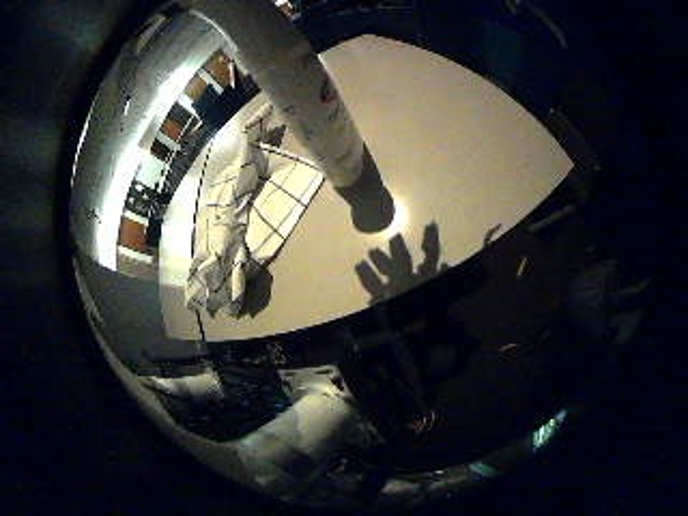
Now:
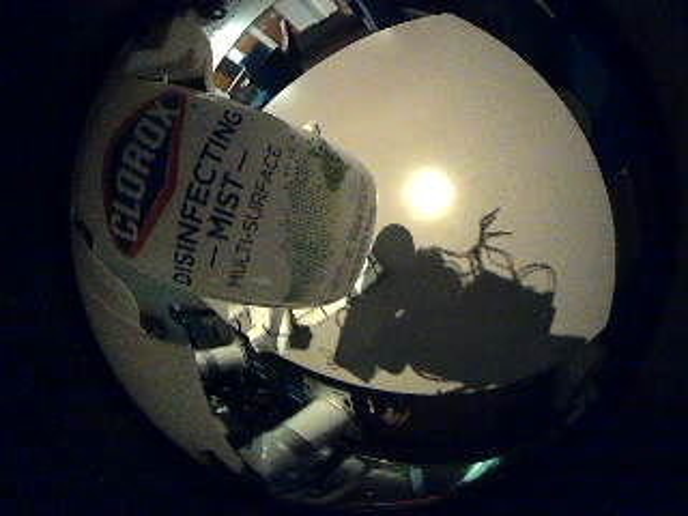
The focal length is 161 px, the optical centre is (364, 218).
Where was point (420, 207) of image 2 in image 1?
hidden
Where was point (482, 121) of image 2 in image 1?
[380, 82]
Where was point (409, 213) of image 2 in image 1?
hidden
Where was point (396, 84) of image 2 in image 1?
hidden
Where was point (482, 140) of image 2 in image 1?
[381, 90]
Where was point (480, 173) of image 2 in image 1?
[381, 102]
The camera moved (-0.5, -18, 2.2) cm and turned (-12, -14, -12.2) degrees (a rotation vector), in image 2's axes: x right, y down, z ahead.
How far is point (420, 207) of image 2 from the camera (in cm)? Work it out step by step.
In image 1: hidden, so can't triangulate
Depth by eye ≈ 18.6 cm
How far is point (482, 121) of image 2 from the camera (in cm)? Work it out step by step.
In image 1: (380, 82)
Lens distortion: too large to triangulate
Depth by eye ≈ 16.4 cm
